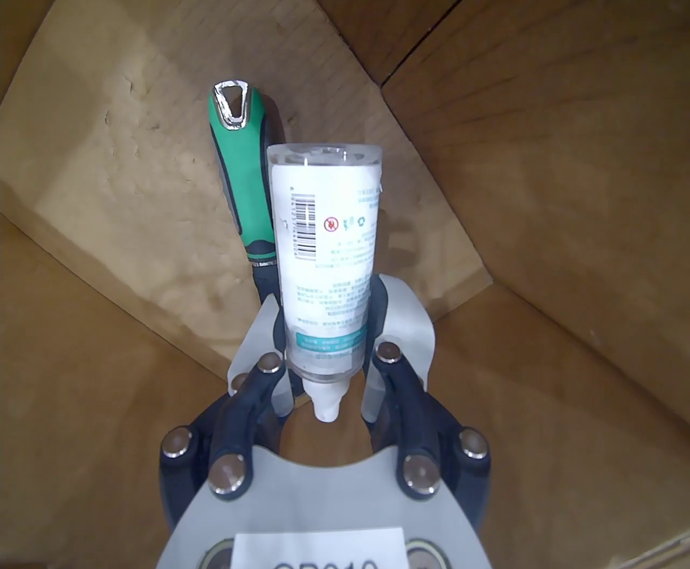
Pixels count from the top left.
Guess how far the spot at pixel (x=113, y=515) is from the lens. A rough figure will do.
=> 117 mm
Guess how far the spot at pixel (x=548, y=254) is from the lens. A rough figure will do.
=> 100 mm
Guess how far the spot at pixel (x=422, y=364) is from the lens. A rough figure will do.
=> 86 mm
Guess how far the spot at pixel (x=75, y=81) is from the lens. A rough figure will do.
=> 123 mm
